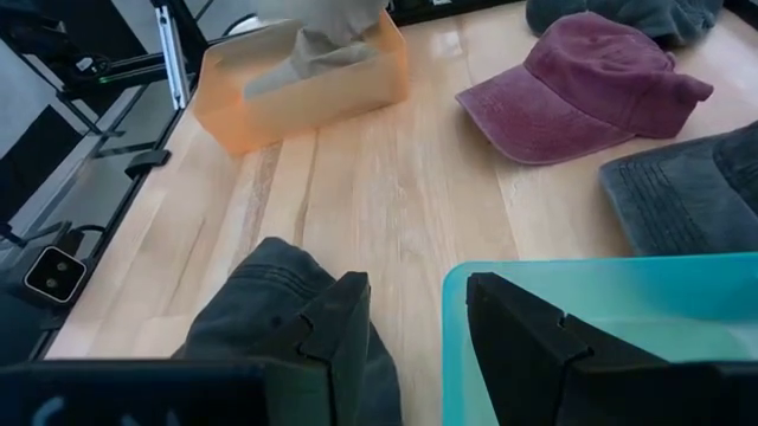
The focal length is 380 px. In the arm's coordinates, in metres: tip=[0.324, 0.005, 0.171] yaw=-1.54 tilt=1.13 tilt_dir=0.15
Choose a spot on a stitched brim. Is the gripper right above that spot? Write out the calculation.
Stitched brim: at (535, 128)
Going straight down, the gripper lands: below the picture
Gap right in the picture ≈ 0.098 m
Gap up in the picture ≈ 0.230 m
Picture right, in the arm's axes = (cos(yaw), sin(yaw)) = (cos(-1.54), sin(-1.54)) = (0.031, -1.000)
Picture up, in the arm's axes = (-sin(yaw), cos(yaw)) = (1.000, 0.031)
Move = gap right × picture right + gap up × picture up = 0.098 × (0.031, -1.000) + 0.230 × (1.000, 0.031) = (0.233, -0.091) m
Goal = tip + move = (0.324, 0.005) + (0.233, -0.091) = (0.557, -0.086) m
Distance to move = √(0.233² + (-0.091)²) = 0.250 m
Lined up (within 0.02 m)? 0.250 ≥ 0.02, so no
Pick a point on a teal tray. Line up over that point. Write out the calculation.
Teal tray: at (675, 303)
Going straight down, the gripper lands: below the picture
Gap right in the picture ≈ 0.138 m
Gap up in the picture ≈ 0.060 m
Picture right, in the arm's axes = (cos(yaw), sin(yaw)) = (cos(-1.54), sin(-1.54)) = (0.031, -1.000)
Picture up, in the arm's axes = (-sin(yaw), cos(yaw)) = (1.000, 0.031)
Move = gap right × picture right + gap up × picture up = 0.138 × (0.031, -1.000) + 0.060 × (1.000, 0.031) = (0.064, -0.136) m
Goal = tip + move = (0.324, 0.005) + (0.064, -0.136) = (0.388, -0.131) m
Distance to move = √(0.064² + (-0.136)²) = 0.150 m
Lined up before moving (within 0.02 m)? 0.150 ≥ 0.02, so no
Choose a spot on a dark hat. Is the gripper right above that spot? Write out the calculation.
Dark hat: at (680, 187)
Going straight down, the gripper lands: below the picture
Gap right in the picture ≈ 0.170 m
Gap up in the picture ≈ 0.135 m
Picture right, in the arm's axes = (cos(yaw), sin(yaw)) = (cos(-1.54), sin(-1.54)) = (0.031, -1.000)
Picture up, in the arm's axes = (-sin(yaw), cos(yaw)) = (1.000, 0.031)
Move = gap right × picture right + gap up × picture up = 0.170 × (0.031, -1.000) + 0.135 × (1.000, 0.031) = (0.140, -0.166) m
Goal = tip + move = (0.324, 0.005) + (0.140, -0.166) = (0.464, -0.161) m
Distance to move = √(0.140² + (-0.166)²) = 0.217 m
Lined up (within 0.02 m)? 0.217 ≥ 0.02, so no
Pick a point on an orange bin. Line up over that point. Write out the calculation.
Orange bin: at (249, 123)
Going straight down, the gripper lands: below the picture
Gap right in the picture ≈ -0.194 m
Gap up in the picture ≈ 0.315 m
Picture right, in the arm's axes = (cos(yaw), sin(yaw)) = (cos(-1.54), sin(-1.54)) = (0.031, -1.000)
Picture up, in the arm's axes = (-sin(yaw), cos(yaw)) = (1.000, 0.031)
Move = gap right × picture right + gap up × picture up = -0.194 × (0.031, -1.000) + 0.315 × (1.000, 0.031) = (0.309, 0.204) m
Goal = tip + move = (0.324, 0.005) + (0.309, 0.204) = (0.633, 0.209) m
Distance to move = √(0.309² + 0.204²) = 0.370 m
Lined up before moving (within 0.02 m)? 0.370 ≥ 0.02, so no
